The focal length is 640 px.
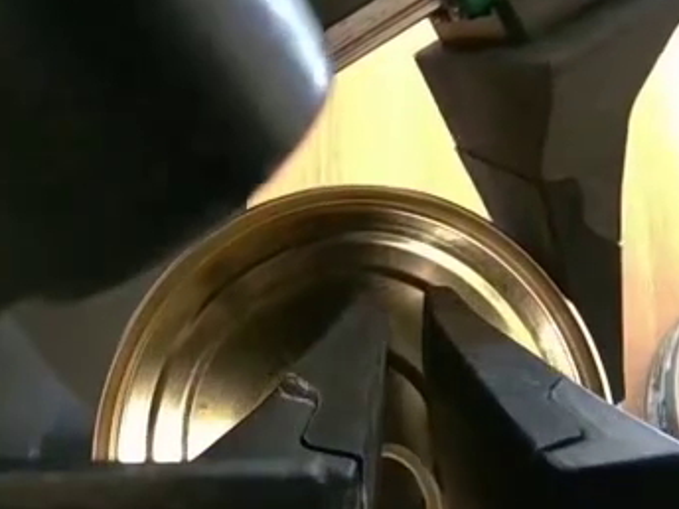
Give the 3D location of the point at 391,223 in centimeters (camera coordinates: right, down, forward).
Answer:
(0.9, -0.6, 11.3)

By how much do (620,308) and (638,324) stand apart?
87 millimetres

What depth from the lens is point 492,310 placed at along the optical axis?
0.11 metres

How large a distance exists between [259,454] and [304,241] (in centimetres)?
6.0

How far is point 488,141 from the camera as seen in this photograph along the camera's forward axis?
0.11m

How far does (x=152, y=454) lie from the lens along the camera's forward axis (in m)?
0.11

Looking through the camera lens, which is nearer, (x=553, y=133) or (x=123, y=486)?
(x=123, y=486)

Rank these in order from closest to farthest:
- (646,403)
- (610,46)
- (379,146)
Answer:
(610,46) → (646,403) → (379,146)

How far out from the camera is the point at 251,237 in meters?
0.12

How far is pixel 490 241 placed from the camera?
10.9cm

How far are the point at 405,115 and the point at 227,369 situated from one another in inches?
5.39

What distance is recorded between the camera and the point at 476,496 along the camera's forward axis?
0.08 meters

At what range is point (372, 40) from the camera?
0.316ft

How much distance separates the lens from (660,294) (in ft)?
0.62

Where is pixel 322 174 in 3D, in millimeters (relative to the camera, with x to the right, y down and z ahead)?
(-6, -28, 222)

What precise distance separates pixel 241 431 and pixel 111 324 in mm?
207

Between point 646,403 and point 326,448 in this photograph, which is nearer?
point 326,448

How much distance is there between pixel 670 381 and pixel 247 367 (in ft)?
0.35

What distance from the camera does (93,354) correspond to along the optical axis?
25.2cm

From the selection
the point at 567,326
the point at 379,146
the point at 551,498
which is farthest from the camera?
the point at 379,146

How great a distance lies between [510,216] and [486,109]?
0.02 metres

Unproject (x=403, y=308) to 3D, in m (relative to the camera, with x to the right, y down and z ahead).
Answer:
(0.011, 0.009, 0.111)
